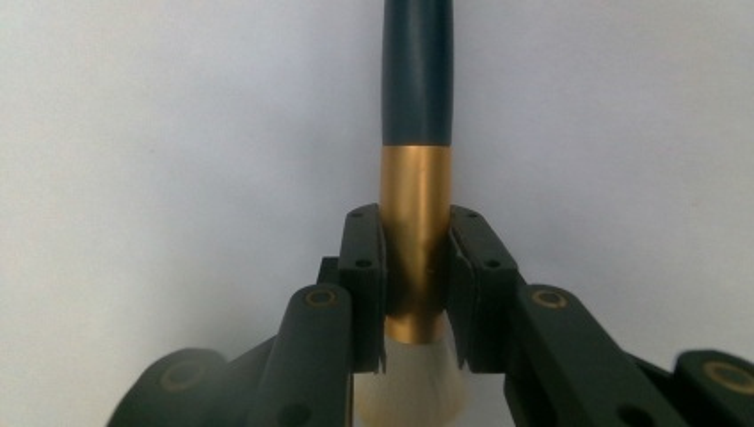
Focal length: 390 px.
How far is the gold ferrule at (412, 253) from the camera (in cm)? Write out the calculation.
True span ~ 4.2 cm
Endpoints: (409, 342), (416, 147)
Apparent span = sqrt((416 - 409)**2 + (342 - 147)**2) = 195 px
Distance = focal length * true span / apparent span = 390 * 4.2 / 195 = 8.4 cm
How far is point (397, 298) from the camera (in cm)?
8.3
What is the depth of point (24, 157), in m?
0.123
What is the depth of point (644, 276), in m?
0.112
